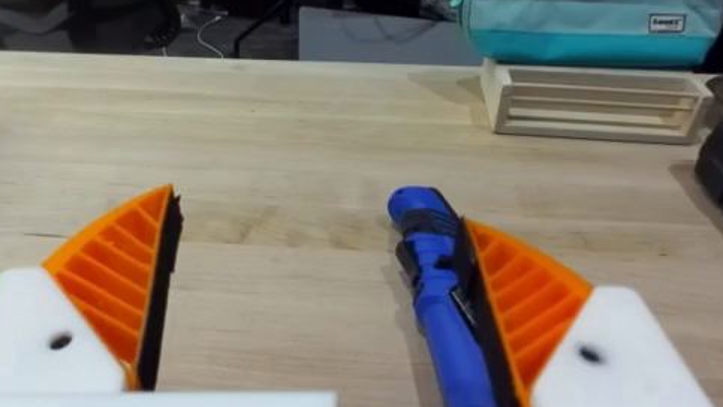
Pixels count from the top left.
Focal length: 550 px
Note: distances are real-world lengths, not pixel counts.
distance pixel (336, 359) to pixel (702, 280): 26.4 centimetres
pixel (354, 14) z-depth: 158.3 centimetres
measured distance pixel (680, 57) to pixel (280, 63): 40.7 centimetres
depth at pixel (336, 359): 33.3 centimetres
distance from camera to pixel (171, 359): 32.6 centimetres
